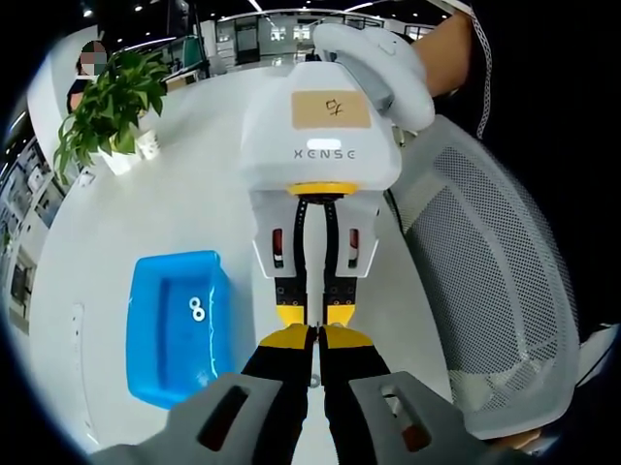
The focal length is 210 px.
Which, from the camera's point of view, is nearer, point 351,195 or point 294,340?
point 294,340

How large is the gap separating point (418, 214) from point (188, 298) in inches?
13.75

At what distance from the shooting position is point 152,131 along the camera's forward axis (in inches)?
13.88

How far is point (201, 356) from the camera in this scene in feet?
0.558

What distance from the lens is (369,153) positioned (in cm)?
6.1

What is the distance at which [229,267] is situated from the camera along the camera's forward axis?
0.238 meters

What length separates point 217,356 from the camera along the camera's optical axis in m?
0.143

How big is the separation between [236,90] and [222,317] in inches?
35.97

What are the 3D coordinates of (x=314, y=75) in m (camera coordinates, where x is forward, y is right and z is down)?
(0.058, 0.000, -0.058)

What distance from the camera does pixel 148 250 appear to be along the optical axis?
0.797ft

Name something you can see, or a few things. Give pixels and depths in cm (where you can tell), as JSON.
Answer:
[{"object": "mesh office chair", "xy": [485, 262]}, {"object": "container", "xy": [154, 339], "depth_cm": 16.5}]

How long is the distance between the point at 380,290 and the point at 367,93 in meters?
0.212

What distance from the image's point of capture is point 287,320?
141mm

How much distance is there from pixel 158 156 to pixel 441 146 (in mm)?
622

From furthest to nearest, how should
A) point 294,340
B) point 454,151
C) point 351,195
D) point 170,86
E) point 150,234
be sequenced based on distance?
1. point 170,86
2. point 150,234
3. point 454,151
4. point 351,195
5. point 294,340

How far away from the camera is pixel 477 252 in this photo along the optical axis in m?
0.195

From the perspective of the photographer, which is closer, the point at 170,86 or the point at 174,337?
the point at 174,337

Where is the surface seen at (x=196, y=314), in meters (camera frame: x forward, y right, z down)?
(0.196, -0.138, 0.094)
